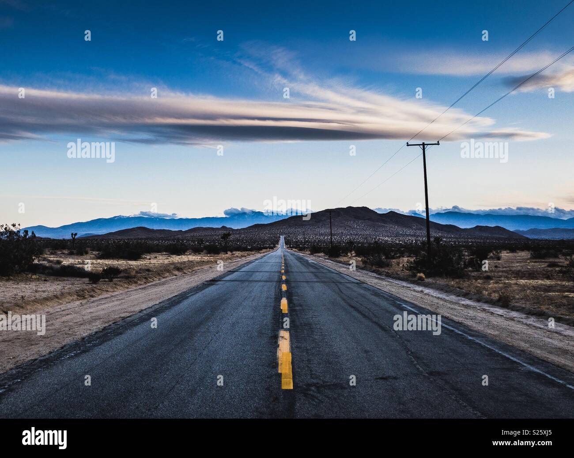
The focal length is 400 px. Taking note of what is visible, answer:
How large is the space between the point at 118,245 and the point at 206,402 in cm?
4793

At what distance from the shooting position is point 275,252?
68.1 metres

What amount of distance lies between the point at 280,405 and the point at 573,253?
56677 mm

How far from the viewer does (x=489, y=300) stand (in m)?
15.1

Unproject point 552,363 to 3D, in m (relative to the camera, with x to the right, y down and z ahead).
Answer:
(4.34, 2.19, 6.60)

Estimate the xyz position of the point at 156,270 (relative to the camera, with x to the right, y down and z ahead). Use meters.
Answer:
(-9.01, 2.84, 27.75)

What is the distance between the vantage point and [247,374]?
5613mm

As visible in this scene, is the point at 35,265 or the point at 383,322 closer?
the point at 383,322

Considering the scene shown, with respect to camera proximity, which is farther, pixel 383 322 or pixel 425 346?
pixel 383 322

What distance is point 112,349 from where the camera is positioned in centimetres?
701

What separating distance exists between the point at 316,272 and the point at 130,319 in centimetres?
1821

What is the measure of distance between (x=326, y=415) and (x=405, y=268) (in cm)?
2767

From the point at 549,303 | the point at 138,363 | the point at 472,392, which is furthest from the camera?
the point at 549,303

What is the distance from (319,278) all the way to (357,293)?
6.66m

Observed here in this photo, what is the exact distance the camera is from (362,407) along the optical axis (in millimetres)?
4441

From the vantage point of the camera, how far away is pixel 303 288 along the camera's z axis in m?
17.1

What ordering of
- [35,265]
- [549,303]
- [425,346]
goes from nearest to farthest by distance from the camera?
1. [425,346]
2. [549,303]
3. [35,265]

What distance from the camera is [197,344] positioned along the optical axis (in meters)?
7.39

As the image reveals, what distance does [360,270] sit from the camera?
3228cm

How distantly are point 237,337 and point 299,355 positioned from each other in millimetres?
1678
